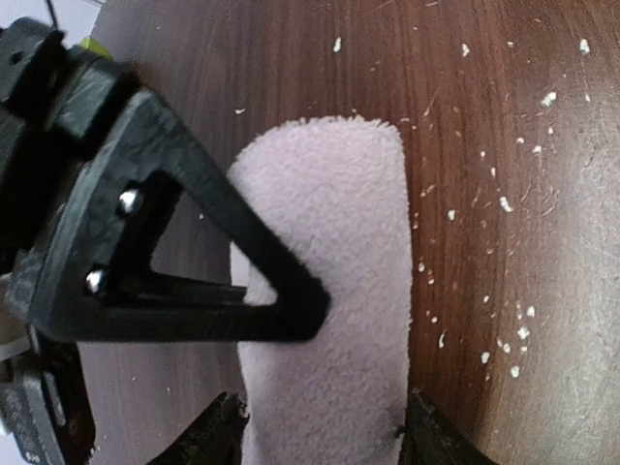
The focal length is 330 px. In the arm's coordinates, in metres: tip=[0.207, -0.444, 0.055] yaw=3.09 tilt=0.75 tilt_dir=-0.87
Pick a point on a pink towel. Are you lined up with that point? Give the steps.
Pink towel: pixel (330, 383)
Spot straight below the gripper: (325, 408)
Gap right in the picture ~ 0.001 m
Gap up in the picture ~ 0.009 m
Picture right, in the arm's axes = (cos(yaw), sin(yaw)) = (cos(3.09), sin(3.09)) = (-0.999, 0.052)
Picture up, in the arm's axes = (-sin(yaw), cos(yaw)) = (-0.052, -0.999)
Move = gap right * picture right + gap up * picture up = 0.001 * (-0.999, 0.052) + 0.009 * (-0.052, -0.999) = (-0.001, -0.009) m
New position = tip + move = (0.207, -0.444) + (-0.001, -0.009) = (0.206, -0.453) m
Distance to move = sqrt((-0.001)**2 + (-0.009)**2) = 0.009 m
Lined up (within 0.02 m)? 0.009 < 0.02, so yes
